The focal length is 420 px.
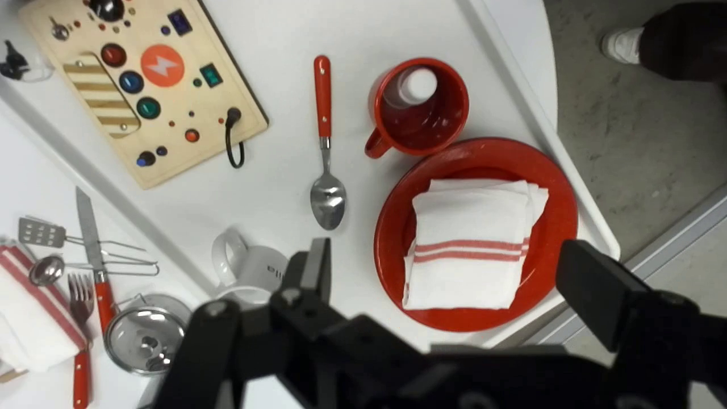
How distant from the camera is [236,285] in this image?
1.441 ft

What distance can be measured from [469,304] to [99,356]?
1.540 ft

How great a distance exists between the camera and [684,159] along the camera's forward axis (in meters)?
1.442

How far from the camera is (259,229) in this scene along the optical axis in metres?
0.501

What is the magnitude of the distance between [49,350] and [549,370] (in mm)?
580

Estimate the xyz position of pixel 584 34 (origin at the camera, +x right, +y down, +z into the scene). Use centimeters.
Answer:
(66.6, -51.7, 125.8)

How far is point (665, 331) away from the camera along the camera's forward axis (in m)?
0.098

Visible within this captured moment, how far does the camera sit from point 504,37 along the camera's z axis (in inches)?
18.21

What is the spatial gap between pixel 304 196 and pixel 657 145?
141.4 cm

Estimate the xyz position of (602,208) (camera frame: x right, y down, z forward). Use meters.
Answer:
(0.830, 0.012, 1.449)

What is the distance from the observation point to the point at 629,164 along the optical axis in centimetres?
141.3

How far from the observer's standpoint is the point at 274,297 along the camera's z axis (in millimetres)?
114

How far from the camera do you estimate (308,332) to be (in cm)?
10.0

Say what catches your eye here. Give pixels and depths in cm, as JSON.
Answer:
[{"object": "spoon", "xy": [327, 199], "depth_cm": 47.7}, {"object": "red mug", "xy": [421, 136], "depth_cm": 44.3}]

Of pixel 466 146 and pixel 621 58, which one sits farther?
pixel 621 58

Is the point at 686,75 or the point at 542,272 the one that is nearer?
the point at 542,272

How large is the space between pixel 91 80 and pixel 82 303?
263 mm

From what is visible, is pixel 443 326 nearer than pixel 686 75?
Yes
